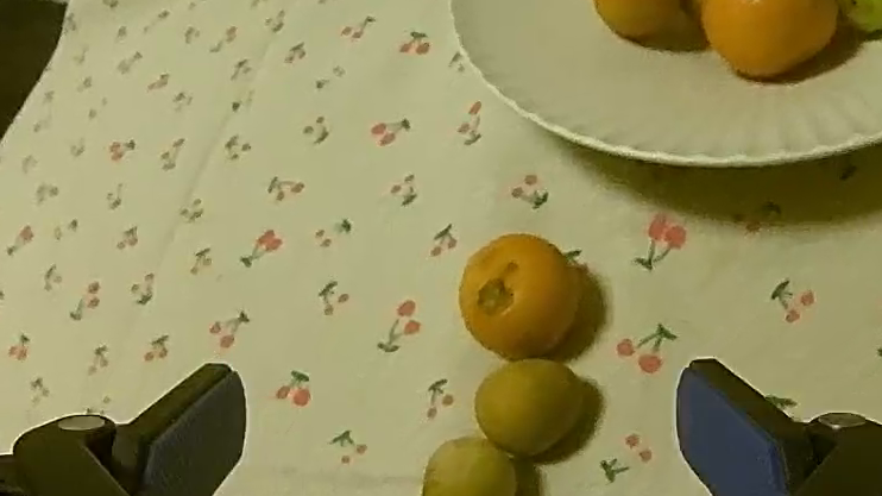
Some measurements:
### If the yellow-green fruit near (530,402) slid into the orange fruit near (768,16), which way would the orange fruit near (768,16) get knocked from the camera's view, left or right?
right

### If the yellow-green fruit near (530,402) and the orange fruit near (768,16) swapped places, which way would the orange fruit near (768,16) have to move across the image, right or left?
left

